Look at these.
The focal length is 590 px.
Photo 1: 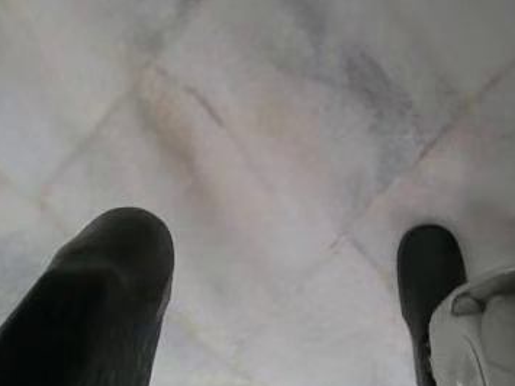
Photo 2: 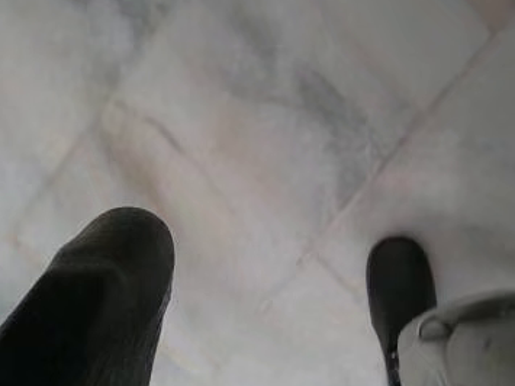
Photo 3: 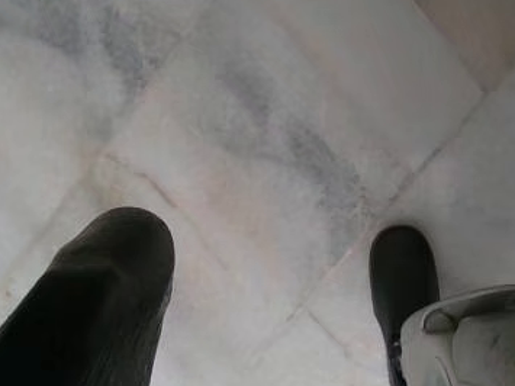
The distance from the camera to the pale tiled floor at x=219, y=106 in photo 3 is 630 millimeters.
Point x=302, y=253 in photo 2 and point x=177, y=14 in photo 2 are 284 millimeters apart.
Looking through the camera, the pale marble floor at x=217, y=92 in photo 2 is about 630 millimeters away.
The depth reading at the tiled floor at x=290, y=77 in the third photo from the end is 609 millimeters.
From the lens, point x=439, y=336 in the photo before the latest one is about 327 millimeters away.
